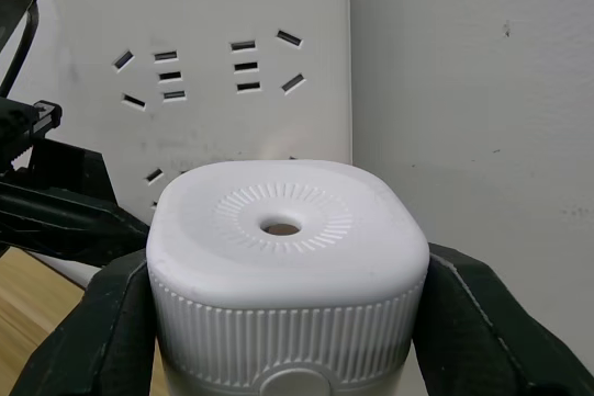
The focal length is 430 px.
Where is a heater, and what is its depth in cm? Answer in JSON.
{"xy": [289, 278], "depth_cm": 7.2}
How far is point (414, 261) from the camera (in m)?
0.078
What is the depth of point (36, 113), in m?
0.174
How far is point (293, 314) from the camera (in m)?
0.071
